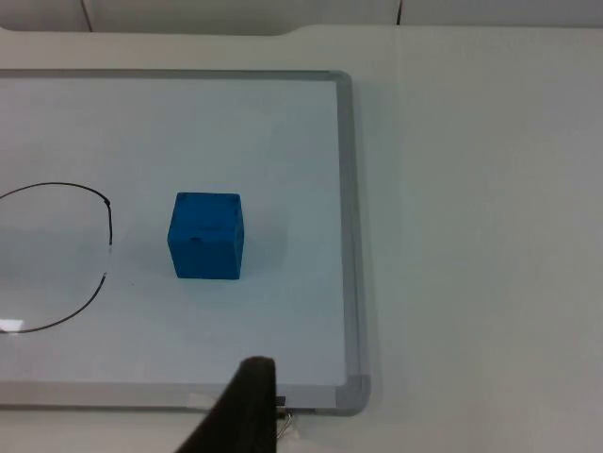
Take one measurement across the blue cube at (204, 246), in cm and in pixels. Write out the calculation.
Physical span ≈ 6.8 cm
Edge pixels: (204, 279), (206, 193)
Span in pixels = sqrt((206 - 204)^2 + (279 - 193)^2) = 86 px
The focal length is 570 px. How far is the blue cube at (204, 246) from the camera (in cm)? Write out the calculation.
Distance = focal length * physical span / span in pixels = 570 * 6.8 / 86 = 45.1 cm
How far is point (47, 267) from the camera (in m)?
0.470
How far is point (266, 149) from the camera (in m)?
0.558
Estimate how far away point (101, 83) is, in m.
0.628
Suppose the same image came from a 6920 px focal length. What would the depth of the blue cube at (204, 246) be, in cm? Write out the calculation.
Distance = focal length * physical span / span in pixels = 6920 * 6.8 / 86 = 547.2 cm
